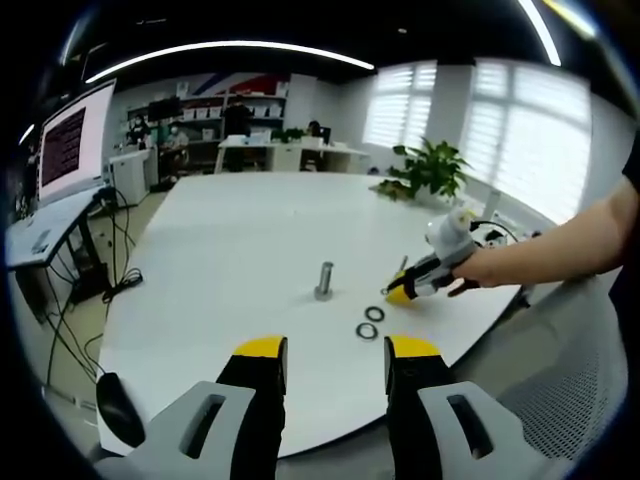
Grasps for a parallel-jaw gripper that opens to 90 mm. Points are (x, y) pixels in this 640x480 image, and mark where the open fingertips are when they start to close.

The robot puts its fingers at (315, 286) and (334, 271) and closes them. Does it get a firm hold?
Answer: Yes

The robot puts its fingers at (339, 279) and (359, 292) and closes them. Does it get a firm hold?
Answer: No

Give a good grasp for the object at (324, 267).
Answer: [[315, 273], [335, 284]]

